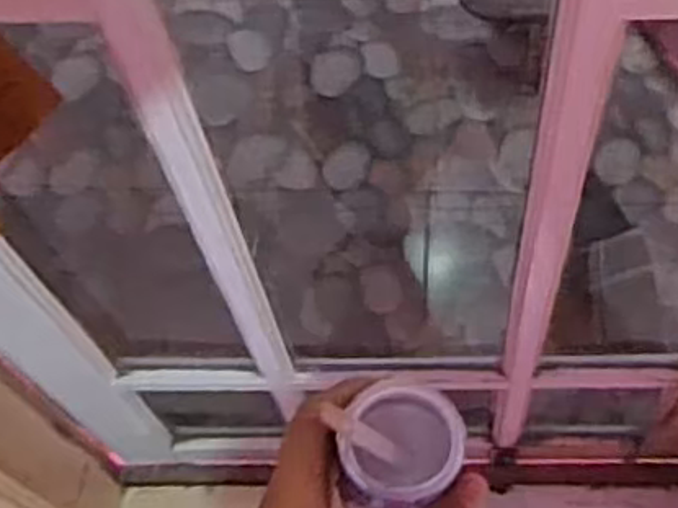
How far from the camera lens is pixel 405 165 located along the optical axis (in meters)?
1.52

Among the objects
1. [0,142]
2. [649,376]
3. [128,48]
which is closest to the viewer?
[0,142]

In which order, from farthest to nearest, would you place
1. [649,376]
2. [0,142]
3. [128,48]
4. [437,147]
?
[437,147] > [649,376] > [128,48] > [0,142]

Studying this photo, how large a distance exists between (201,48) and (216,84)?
6.0 centimetres

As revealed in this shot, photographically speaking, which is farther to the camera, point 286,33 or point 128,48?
point 286,33

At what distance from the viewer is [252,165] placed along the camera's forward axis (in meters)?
1.65

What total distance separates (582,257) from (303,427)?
0.99 metres

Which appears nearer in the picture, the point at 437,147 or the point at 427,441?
the point at 427,441

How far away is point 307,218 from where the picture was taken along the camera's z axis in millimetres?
1493

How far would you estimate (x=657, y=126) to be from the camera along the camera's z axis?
4.954ft

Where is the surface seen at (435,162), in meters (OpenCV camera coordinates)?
(0.150, -0.140, 1.510)

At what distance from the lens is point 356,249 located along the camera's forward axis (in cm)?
151.8

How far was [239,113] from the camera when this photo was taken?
5.358 feet

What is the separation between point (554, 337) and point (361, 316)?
0.902 ft

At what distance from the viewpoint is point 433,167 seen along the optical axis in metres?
1.51

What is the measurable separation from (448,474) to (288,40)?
1.28 m

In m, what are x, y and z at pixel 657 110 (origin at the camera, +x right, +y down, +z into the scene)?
(0.502, -0.227, 1.510)

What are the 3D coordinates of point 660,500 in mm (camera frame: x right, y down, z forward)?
(346, 266, 1017)

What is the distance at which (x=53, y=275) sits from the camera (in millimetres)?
1550

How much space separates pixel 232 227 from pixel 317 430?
20.9 centimetres

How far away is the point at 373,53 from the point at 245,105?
22.4cm

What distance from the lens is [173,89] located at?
492mm

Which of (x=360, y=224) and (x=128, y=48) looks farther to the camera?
(x=360, y=224)
